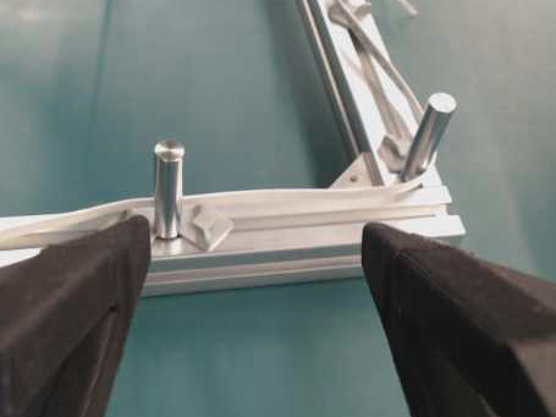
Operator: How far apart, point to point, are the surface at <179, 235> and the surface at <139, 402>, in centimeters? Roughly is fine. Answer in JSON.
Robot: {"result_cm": 7}
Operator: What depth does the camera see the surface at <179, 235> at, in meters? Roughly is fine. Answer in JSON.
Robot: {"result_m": 0.35}
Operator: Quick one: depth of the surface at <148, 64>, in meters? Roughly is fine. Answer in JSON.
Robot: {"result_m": 0.46}
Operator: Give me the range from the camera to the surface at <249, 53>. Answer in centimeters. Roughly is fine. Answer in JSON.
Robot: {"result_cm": 48}
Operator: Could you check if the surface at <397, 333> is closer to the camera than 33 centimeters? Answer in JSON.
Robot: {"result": true}
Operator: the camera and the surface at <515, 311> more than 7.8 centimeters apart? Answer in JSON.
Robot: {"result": true}
